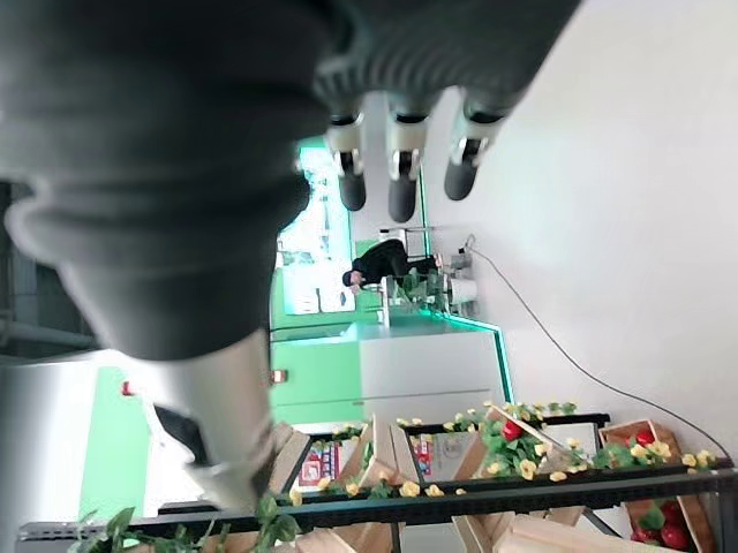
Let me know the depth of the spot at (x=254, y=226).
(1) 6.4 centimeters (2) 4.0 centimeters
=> 1
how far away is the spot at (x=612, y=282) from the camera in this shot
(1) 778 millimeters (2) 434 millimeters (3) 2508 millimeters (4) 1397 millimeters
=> 4
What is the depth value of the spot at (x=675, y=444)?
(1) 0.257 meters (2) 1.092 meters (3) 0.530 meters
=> 2
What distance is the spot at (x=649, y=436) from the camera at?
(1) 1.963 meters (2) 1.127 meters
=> 2
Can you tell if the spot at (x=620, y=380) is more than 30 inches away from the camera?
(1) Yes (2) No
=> 1
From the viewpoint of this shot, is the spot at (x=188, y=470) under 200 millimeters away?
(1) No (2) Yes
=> 2
